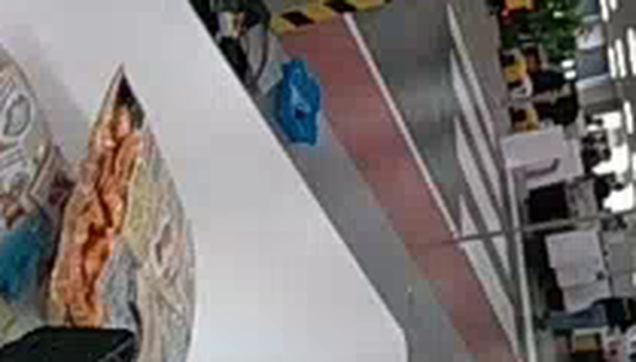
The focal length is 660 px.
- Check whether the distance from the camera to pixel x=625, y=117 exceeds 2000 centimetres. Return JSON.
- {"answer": false}
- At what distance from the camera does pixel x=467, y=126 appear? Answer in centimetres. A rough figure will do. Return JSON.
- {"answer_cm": 654}
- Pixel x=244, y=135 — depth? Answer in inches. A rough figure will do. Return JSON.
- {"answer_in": 28}
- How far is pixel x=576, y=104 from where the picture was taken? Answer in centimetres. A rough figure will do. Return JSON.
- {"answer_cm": 983}
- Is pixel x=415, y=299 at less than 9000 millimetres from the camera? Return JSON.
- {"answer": true}
